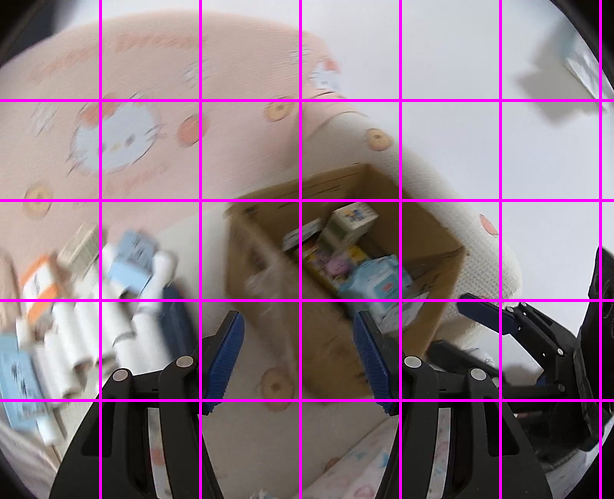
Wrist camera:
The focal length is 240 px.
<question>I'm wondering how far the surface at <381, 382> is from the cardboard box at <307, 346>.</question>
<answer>17.2 centimetres.</answer>
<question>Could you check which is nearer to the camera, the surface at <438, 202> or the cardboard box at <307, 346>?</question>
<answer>The cardboard box at <307, 346>.</answer>
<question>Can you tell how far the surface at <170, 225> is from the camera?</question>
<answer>42.0 centimetres.</answer>
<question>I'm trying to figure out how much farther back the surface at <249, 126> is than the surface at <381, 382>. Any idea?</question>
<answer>39.2 centimetres.</answer>
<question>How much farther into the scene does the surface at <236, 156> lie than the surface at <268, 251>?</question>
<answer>28.4 centimetres.</answer>
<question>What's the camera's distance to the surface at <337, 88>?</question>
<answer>47.3 centimetres.</answer>
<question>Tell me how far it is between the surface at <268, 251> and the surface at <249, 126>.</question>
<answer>40.3 centimetres.</answer>
